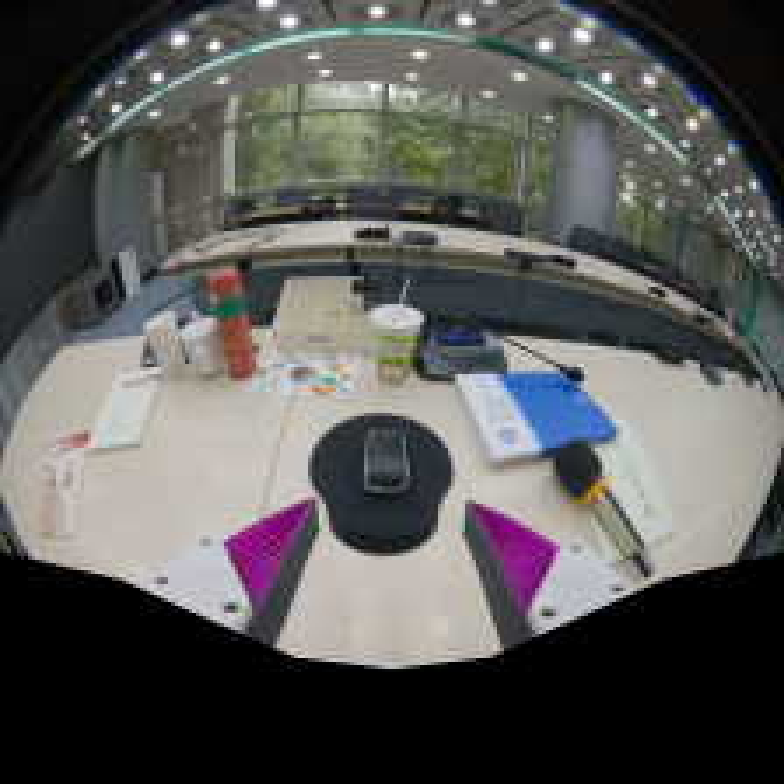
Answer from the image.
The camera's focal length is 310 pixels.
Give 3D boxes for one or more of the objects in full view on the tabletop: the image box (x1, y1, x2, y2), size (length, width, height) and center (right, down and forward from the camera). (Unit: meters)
1. black conference microphone: [553, 441, 654, 578]; [0.299, 0.064, 0.074]; [0.332, 0.188, 0.320] m

